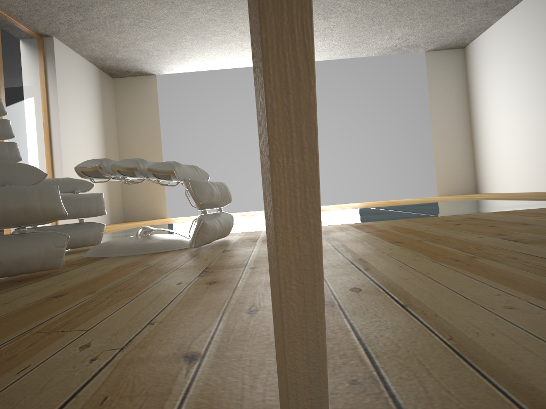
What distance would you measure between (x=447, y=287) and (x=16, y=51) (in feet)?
18.9

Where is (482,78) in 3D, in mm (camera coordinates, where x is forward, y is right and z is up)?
(7326, 3252, 1743)

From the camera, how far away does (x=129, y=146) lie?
26.3 ft

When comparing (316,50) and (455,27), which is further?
(316,50)

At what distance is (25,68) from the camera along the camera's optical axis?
5.50m

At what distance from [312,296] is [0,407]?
394mm

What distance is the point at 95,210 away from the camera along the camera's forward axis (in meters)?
2.52

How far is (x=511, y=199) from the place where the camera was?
4514mm

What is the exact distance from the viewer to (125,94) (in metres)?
8.03

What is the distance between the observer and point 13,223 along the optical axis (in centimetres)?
148

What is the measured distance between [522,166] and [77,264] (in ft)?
20.2

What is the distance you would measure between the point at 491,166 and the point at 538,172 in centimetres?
131

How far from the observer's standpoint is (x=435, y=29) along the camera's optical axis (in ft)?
22.4

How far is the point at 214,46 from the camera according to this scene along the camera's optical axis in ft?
22.4

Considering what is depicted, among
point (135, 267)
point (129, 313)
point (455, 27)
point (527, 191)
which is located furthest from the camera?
point (455, 27)

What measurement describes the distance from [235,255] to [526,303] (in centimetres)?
110

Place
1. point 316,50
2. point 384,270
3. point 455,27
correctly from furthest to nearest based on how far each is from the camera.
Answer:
point 316,50 → point 455,27 → point 384,270

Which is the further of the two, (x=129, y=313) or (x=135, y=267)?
(x=135, y=267)

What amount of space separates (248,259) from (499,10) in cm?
626

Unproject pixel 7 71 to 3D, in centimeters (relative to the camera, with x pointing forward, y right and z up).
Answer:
(511, -287, 129)

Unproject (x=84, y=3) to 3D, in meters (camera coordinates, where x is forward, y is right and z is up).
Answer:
(5.08, -2.03, 2.01)

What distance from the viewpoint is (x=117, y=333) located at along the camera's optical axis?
748mm

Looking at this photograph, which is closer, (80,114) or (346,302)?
(346,302)
